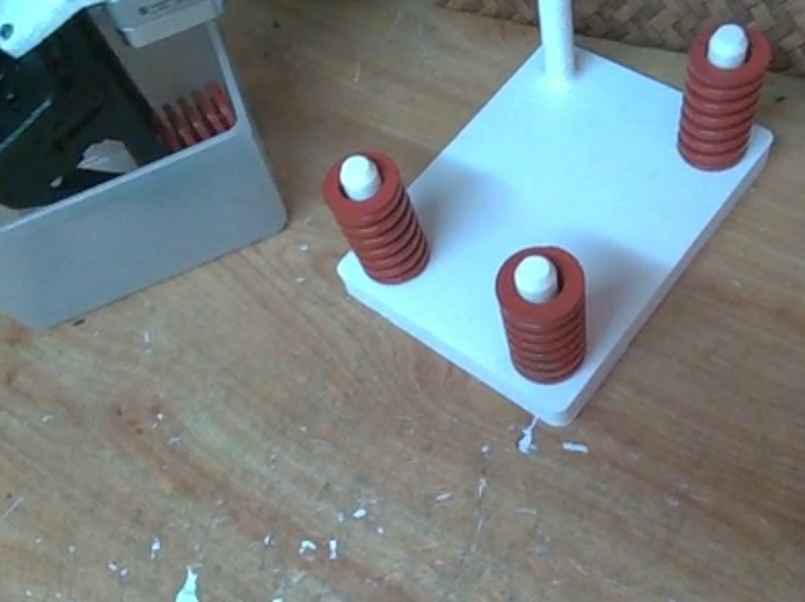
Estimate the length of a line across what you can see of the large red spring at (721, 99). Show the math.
Actual span ≈ 2.8 cm
Endpoints: (685, 94), (758, 104)
Apparent span = sqrt((758 - 685)^2 + (104 - 94)^2) = 74 px
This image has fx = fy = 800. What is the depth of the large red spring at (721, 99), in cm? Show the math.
Depth = focal length * actual span / apparent span = 800 * 2.8 / 74 = 30.3 cm
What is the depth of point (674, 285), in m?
0.333
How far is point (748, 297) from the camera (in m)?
0.325
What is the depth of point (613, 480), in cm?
30.0
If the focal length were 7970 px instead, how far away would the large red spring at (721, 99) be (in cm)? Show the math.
Depth = focal length * actual span / apparent span = 7970 * 2.8 / 74 = 301.6 cm
